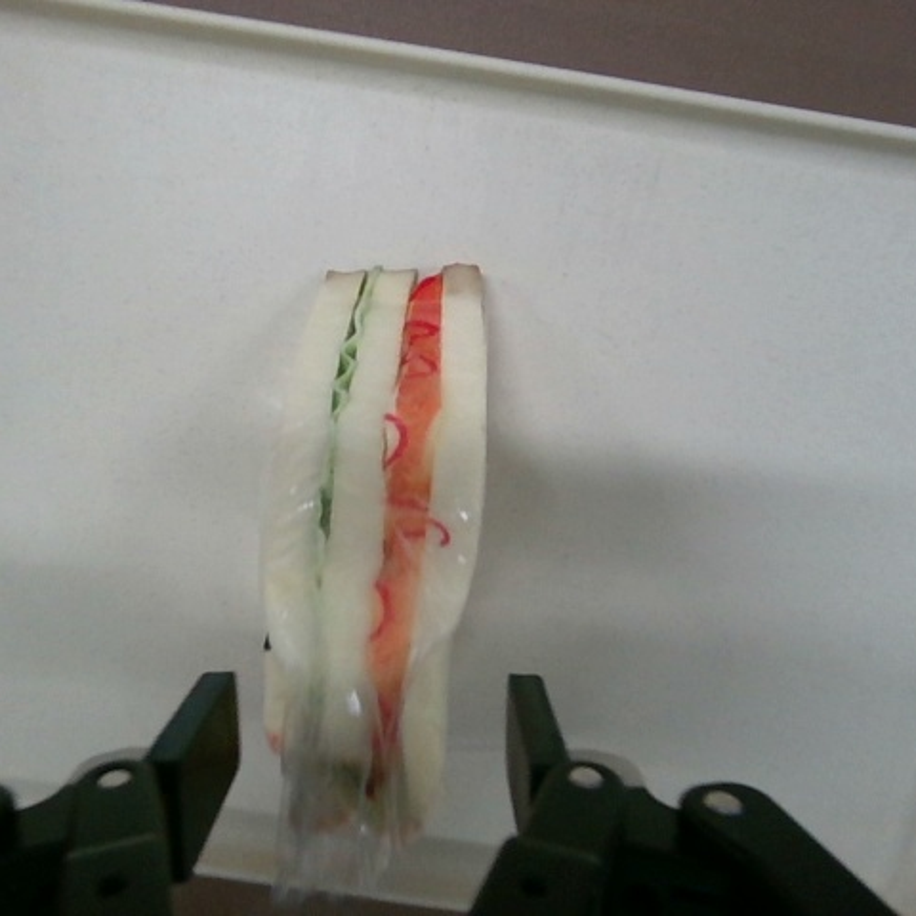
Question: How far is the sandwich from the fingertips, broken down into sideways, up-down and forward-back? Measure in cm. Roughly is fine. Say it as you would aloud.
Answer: Right by zero centimetres; up by three centimetres; forward by zero centimetres.

